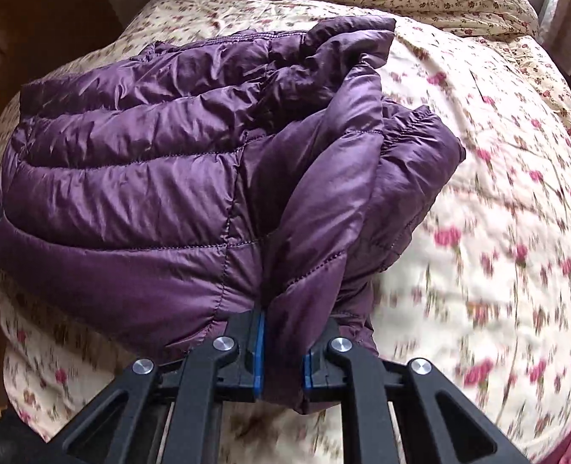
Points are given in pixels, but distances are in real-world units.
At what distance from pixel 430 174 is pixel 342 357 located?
82 millimetres

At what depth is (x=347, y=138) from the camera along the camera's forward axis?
0.305 ft

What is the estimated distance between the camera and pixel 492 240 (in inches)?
6.72

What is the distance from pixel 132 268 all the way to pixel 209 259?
3.9 cm

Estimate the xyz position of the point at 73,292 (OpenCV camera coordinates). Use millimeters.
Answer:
(-115, 33, 104)

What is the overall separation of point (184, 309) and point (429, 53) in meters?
0.389

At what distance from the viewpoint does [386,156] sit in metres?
0.100

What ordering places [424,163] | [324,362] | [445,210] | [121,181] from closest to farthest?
[324,362]
[424,163]
[121,181]
[445,210]

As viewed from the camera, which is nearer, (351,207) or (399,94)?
(351,207)

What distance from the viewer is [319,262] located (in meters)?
0.082

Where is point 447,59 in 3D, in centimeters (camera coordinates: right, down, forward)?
(22.3, -23.3, 24.3)

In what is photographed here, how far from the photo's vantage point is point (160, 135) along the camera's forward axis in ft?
0.426

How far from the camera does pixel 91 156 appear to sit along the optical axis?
126mm

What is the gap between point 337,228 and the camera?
0.269ft

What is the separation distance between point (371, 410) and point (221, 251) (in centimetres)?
8.5

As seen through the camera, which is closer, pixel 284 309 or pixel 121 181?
pixel 284 309

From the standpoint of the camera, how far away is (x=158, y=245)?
10.8 centimetres

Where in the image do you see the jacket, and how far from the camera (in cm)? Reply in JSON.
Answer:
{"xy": [143, 185], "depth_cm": 11.5}
